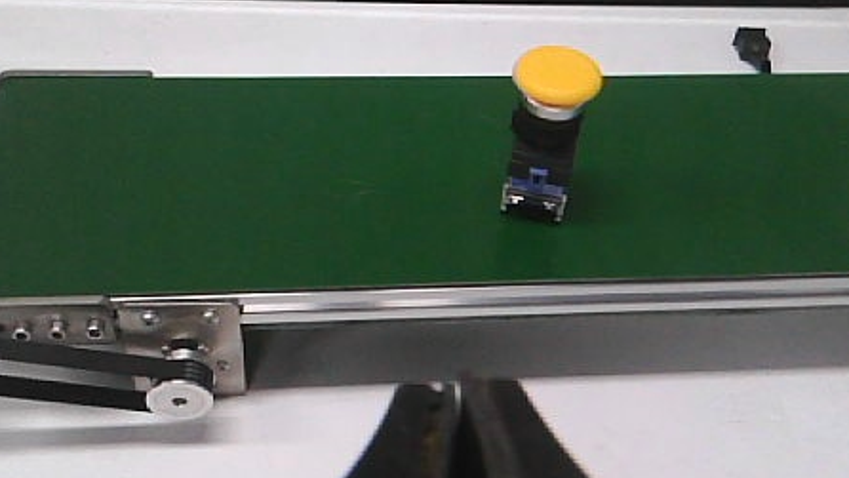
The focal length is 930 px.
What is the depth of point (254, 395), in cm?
43.9
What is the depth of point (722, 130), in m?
0.490
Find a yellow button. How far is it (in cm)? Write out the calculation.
Pixel: (554, 75)
Edges: (514, 77), (602, 77)
Size in the image = 602 − 514 = 88 px
Real size ≈ 3.7 cm
Distance = focal length × real size / size in the image = 930 × 3.7 / 88 = 39.1 cm
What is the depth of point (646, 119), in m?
0.492
